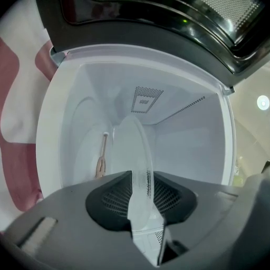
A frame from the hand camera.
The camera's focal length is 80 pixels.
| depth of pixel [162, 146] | 11 inches. |
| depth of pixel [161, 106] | 7 inches. |
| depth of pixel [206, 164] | 4 inches. |
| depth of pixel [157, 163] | 12 inches. |
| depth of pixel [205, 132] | 4 inches. |
